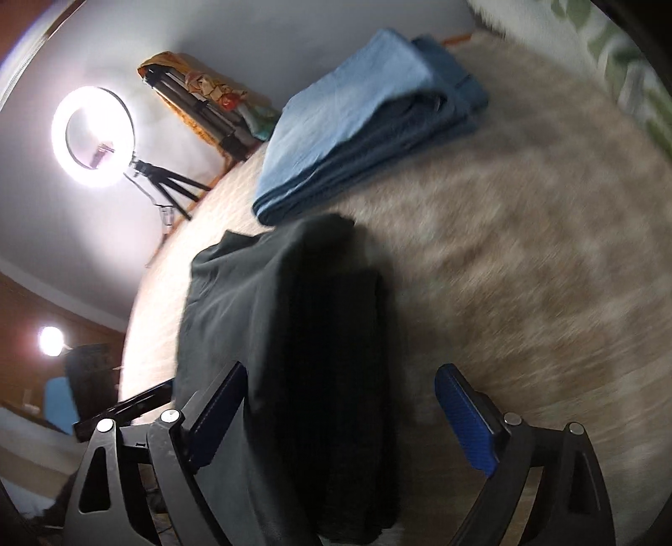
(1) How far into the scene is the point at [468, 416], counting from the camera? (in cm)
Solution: 7.5 centimeters.
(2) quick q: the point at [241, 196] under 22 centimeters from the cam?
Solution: Nope.
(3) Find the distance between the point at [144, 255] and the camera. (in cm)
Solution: 82.8 centimeters.
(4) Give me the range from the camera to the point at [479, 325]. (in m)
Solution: 0.112 meters.
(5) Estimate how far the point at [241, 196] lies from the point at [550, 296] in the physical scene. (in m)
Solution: 0.397 meters.
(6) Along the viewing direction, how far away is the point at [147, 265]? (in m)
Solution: 0.786 meters.
